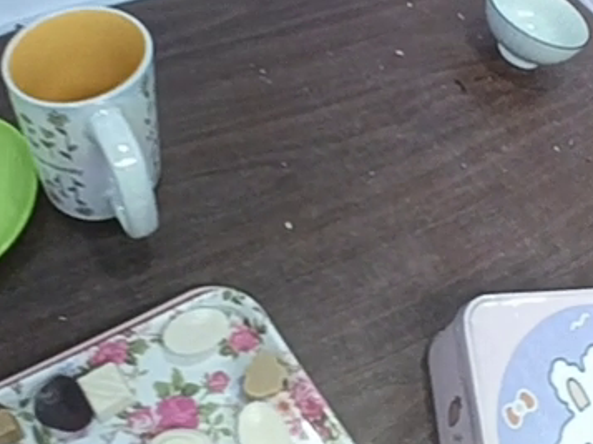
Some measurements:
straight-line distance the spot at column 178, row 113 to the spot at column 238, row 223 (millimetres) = 111
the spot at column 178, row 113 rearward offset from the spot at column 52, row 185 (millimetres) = 99
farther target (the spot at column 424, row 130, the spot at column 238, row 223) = spot at column 424, row 130
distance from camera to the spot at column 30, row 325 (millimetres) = 323
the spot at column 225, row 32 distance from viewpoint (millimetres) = 490
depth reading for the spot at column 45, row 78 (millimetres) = 317
